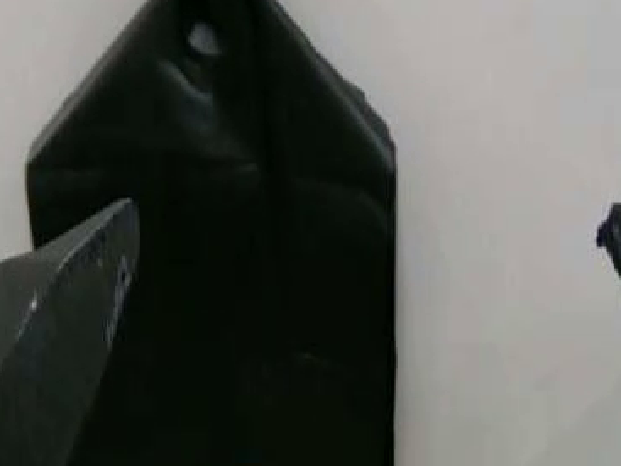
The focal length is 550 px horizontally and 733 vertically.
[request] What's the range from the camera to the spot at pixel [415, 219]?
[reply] 45.5 cm.
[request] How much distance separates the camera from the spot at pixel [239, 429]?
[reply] 48.8 cm.
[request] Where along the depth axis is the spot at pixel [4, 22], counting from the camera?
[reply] 45.8 cm.
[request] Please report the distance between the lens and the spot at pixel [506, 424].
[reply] 48.8 cm.
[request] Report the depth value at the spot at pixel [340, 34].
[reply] 42.9 cm.
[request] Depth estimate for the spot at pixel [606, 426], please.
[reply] 47.7 cm.
